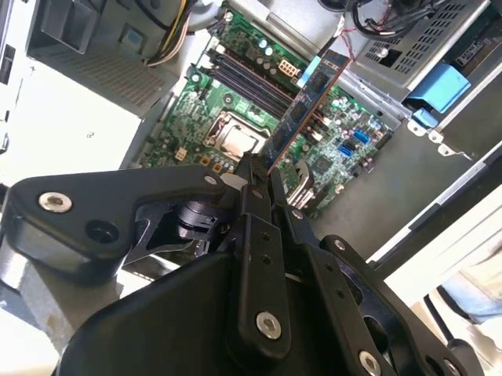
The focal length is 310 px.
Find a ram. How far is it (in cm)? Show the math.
Location: (303, 107)
Edge pixels: (266, 155), (339, 53)
Size in pixels = √((339 - 266)² + (155 - 53)²) = 125 px
Physical size ≈ 5.7 cm
Depth = focal length · physical size / size in pixels = 310 · 5.7 / 125 = 14.1 cm
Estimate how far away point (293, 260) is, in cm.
9.9
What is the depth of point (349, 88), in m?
0.367
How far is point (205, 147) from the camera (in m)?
0.396
